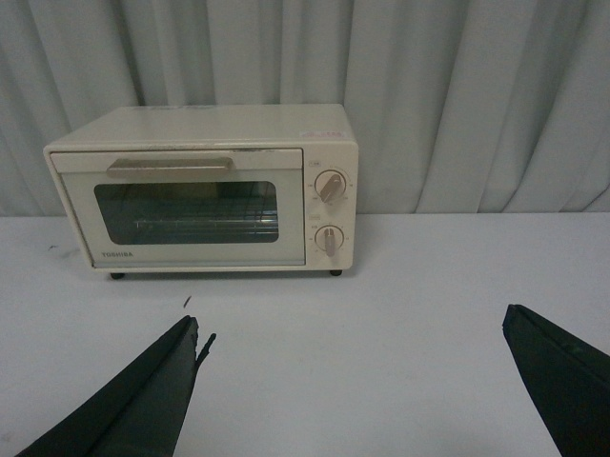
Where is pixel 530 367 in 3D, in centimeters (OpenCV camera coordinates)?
(5.4, 3.2, 9.0)

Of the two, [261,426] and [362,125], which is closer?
[261,426]

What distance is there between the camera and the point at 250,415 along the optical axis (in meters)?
0.354

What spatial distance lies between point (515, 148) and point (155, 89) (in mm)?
571

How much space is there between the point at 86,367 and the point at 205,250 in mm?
180

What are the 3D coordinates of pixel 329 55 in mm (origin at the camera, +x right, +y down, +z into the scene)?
(32, -242, 515)

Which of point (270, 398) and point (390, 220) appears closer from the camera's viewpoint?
point (270, 398)

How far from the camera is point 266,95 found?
0.547 meters

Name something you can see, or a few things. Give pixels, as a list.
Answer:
- oven (205, 186)

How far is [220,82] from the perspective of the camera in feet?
1.726

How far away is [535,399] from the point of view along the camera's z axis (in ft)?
0.295

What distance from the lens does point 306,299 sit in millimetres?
498

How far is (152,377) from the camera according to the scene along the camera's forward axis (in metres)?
0.077

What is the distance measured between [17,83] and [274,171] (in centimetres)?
41.9

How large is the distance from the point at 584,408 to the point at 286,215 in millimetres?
394

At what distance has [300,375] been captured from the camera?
393mm

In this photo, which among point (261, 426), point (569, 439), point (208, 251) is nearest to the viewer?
point (569, 439)

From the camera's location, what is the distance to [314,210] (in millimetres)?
452
